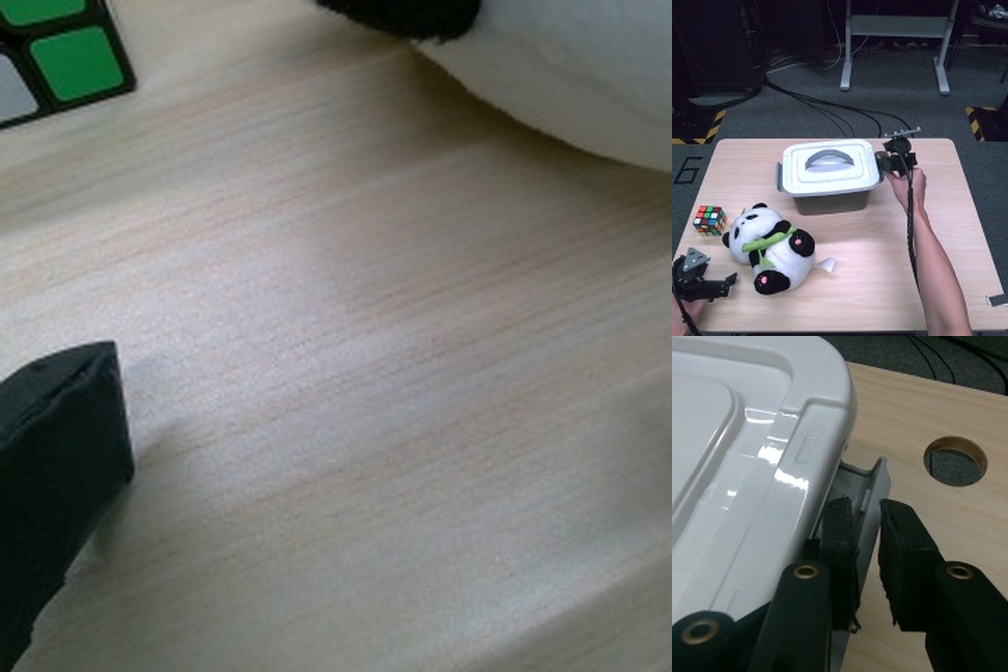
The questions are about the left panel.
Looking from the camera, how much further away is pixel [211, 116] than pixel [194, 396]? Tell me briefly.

Subtracting the depth of pixel [194, 396] from that of pixel [211, 116] gives 2.9cm.

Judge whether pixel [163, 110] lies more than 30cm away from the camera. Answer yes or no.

no

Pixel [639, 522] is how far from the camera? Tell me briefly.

Measured from the camera, pixel [639, 522] is 9.1cm away.

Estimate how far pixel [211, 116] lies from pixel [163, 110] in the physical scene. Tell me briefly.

In the real scene, pixel [163, 110] and pixel [211, 116] are separated by 1.1cm, point to point.

